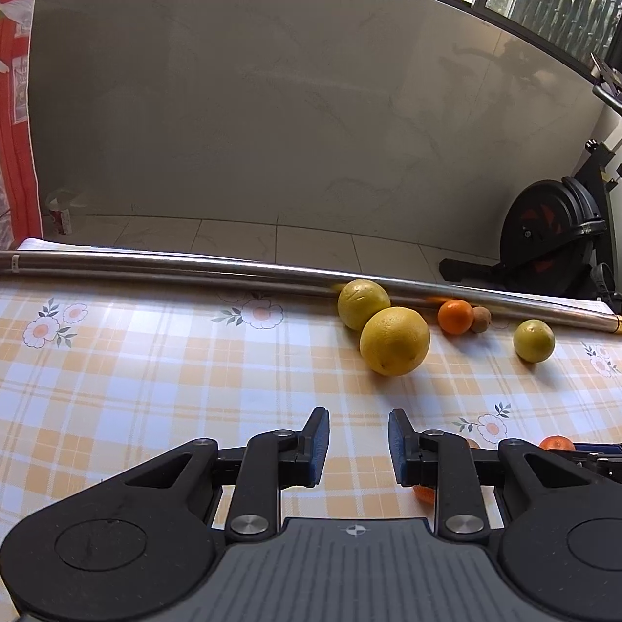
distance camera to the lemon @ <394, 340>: 28 cm
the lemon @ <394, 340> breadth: 6 cm
